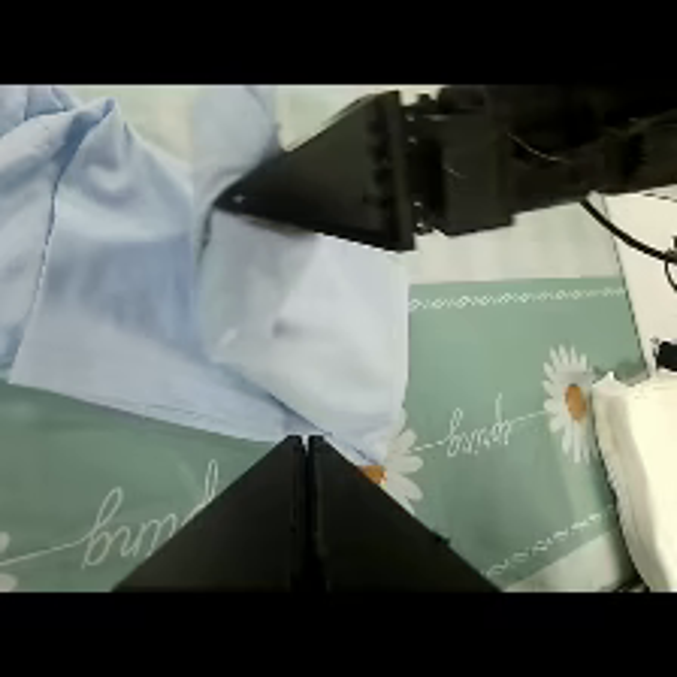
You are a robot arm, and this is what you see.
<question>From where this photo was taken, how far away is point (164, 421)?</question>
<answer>~42.5 centimeters</answer>
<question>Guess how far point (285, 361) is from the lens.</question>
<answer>~47.1 centimeters</answer>
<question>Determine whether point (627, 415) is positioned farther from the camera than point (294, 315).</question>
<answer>yes</answer>
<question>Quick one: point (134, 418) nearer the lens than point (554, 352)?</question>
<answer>yes</answer>
